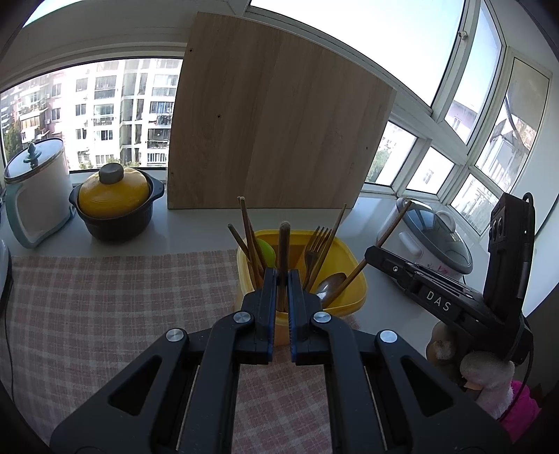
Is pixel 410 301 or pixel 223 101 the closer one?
pixel 223 101

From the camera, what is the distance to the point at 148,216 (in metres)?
0.349

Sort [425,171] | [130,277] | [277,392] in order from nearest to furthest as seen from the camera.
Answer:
[277,392] → [130,277] → [425,171]

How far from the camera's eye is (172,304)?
27.6cm

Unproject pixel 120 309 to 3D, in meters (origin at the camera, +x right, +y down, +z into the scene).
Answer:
(-0.235, 0.132, 0.232)

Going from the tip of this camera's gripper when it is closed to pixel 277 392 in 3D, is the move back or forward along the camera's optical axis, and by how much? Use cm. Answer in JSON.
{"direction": "forward", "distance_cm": 9.1}

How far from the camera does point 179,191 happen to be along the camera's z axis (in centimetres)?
41.6

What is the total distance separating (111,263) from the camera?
0.915 ft

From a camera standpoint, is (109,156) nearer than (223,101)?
No

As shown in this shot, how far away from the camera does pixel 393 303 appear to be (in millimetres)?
410

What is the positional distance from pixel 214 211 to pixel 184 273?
18.2 centimetres

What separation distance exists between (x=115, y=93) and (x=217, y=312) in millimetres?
515

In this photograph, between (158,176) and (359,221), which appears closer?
(158,176)

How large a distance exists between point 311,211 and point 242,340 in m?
0.539

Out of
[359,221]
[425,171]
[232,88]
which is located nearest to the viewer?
[232,88]

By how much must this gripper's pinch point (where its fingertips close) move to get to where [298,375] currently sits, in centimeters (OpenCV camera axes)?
(2.7, 18.7, 11.9)

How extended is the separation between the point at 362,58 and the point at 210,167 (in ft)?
1.693

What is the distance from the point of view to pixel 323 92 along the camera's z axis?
0.413m

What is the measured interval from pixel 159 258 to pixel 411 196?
119.2 cm

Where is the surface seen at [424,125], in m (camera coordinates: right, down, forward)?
(0.572, -0.377, 0.652)

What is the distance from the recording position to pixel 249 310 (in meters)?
0.085

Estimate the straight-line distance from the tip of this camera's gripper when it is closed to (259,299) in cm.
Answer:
3.8

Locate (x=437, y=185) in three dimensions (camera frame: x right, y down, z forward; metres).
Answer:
(1.115, -0.242, 1.210)

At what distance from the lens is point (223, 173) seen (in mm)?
437

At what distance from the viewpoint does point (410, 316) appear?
1.283 ft

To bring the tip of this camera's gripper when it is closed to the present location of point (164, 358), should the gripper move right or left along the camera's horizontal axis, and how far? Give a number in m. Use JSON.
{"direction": "left", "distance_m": 0.038}

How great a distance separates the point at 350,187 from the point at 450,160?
3.316ft
